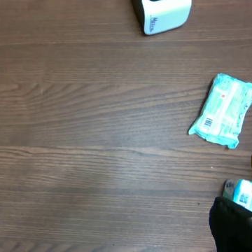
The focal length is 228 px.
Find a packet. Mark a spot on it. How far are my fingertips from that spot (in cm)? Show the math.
Where the fingertips would meet: pixel (97, 207), depth ≈ 9.5 cm
Packet: pixel (223, 110), depth ≈ 38.8 cm
Ahead = object depth − fingertip depth = 38.8 − 9.5 = 29.3 cm
Right of the fingertips ≈ 21.3 cm
Down from the fingertips ≈ -6.1 cm
Total distance = √(ahead² + right² + down²) = √(29.3² + 21.3² + (-6.1)²) = 36.7 cm
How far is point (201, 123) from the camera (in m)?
0.389
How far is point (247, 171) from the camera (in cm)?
38.8
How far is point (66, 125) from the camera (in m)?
0.421
